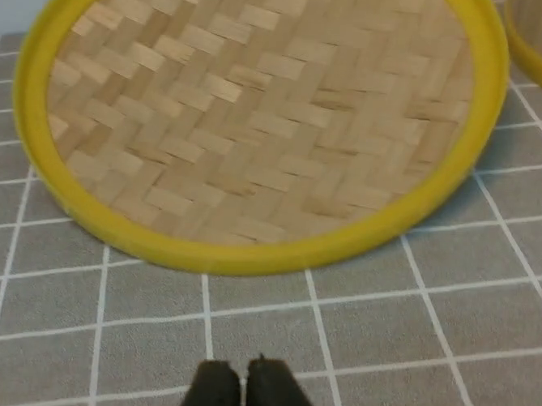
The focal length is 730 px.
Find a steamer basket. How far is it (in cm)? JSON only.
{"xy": [261, 78], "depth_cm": 42.2}
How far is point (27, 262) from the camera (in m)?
0.350
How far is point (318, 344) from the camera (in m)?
0.299
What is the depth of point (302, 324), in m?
0.308
